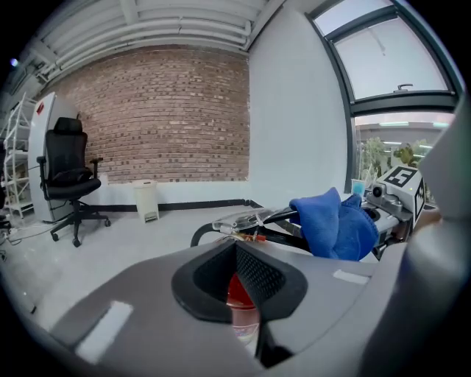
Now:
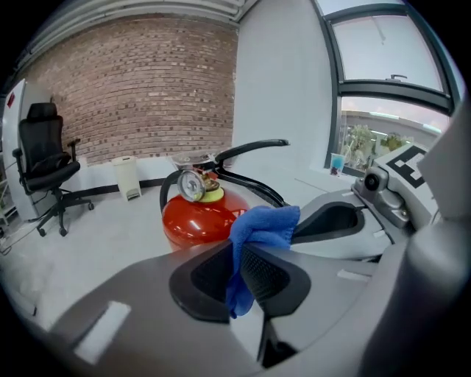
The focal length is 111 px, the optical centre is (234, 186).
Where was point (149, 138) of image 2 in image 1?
[170, 164]
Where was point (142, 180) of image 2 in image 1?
[161, 203]
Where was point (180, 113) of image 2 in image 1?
[200, 142]
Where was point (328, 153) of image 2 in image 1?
[348, 177]
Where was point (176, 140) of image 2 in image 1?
[195, 167]
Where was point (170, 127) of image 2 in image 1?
[190, 154]
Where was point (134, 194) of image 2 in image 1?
[152, 217]
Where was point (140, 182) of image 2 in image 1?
[159, 205]
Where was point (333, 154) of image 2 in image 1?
[353, 180]
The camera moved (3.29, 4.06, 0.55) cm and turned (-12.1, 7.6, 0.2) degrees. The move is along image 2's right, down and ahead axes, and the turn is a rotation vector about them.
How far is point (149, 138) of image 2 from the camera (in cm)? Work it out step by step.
Match in image 1: (170, 164)
Lens distortion: too large to triangulate
Depth ≈ 102.7 cm
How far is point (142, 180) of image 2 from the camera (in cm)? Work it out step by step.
Match in image 1: (161, 203)
Lens distortion: too large to triangulate
Depth ≈ 109.8 cm
